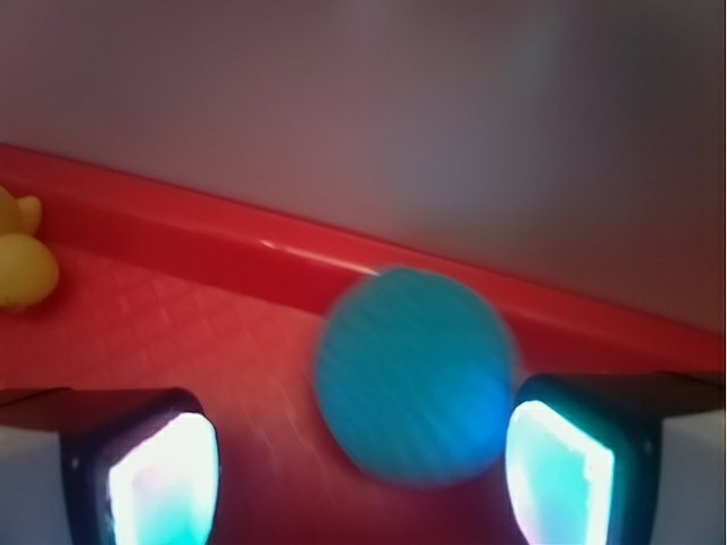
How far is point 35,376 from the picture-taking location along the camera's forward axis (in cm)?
10.0

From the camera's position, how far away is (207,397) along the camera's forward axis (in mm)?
102

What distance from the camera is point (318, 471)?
0.10m

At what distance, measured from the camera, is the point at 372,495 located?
9.5 centimetres

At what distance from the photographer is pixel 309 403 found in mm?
103

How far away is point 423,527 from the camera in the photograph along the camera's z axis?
93 millimetres

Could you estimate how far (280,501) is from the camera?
9.2 cm

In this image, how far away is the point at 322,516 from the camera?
0.301 feet
